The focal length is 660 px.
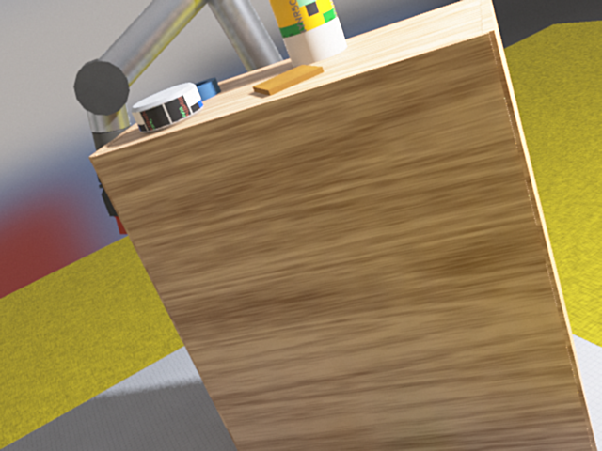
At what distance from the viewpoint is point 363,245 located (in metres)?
0.778

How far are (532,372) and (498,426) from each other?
0.097 metres

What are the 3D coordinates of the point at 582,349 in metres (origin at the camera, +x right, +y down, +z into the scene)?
(0.445, 0.195, 1.048)

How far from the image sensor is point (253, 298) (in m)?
0.848

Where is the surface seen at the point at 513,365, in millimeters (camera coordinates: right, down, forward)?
(258, 171, 806)

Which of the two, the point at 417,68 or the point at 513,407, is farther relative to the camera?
the point at 513,407

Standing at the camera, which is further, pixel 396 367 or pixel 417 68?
pixel 396 367

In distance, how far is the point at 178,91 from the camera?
0.792 metres

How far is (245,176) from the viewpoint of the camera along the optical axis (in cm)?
77.1

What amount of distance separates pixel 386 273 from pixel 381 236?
1.99 inches

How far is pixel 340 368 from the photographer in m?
0.868

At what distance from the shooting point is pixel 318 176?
75.0 centimetres

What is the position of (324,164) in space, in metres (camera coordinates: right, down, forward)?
(0.026, -0.068, 0.742)

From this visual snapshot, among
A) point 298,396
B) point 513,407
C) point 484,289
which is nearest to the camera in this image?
point 484,289

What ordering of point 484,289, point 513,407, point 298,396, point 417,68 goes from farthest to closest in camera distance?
point 298,396 > point 513,407 > point 484,289 > point 417,68

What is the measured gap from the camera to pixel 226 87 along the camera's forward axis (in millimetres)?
928

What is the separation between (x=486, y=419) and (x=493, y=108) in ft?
1.351

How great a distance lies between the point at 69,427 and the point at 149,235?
0.744 m

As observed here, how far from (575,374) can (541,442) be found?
0.373 ft

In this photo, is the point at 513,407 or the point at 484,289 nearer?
the point at 484,289

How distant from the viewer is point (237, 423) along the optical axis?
0.956 metres

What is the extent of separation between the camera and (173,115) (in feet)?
2.586

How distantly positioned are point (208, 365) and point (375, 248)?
307mm
